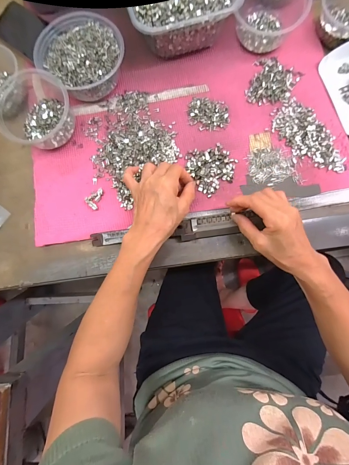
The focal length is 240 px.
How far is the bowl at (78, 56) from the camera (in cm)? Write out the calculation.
Edges: (33, 55), (124, 55)
Real size ≈ 15.1 cm
Size in the image = 124 - 33 = 91 px
Distance from the camera = focal length * real size / size in the image = 240 * 15.1 / 91 = 39.8 cm
